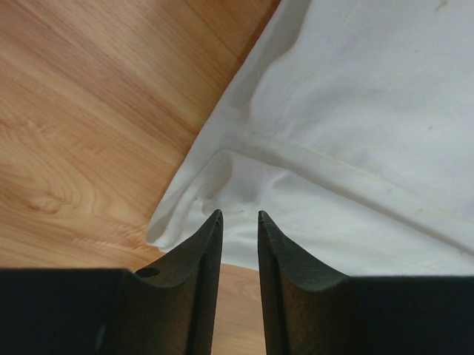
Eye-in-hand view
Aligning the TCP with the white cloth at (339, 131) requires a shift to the right.
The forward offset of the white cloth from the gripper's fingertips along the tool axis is 33 millimetres.
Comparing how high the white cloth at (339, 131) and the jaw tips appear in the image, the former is higher.
